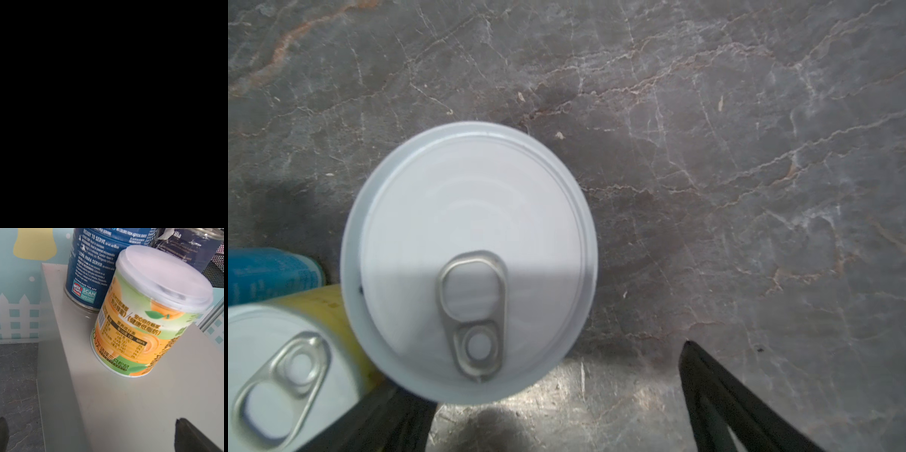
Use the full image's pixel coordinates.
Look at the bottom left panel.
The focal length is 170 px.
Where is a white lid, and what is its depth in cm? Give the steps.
Pixel: (167, 277)
Opposite edges: (119, 253), (210, 304)
Span in the image = sqrt((210 - 119)^2 + (304 - 253)^2) = 104 px
Physical span: about 7.1 cm
Depth = focal length * physical span / span in the image = 170 * 7.1 / 104 = 11.6 cm
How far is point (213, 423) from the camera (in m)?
0.153
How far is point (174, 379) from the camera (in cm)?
17.5
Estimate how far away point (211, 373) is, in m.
0.196
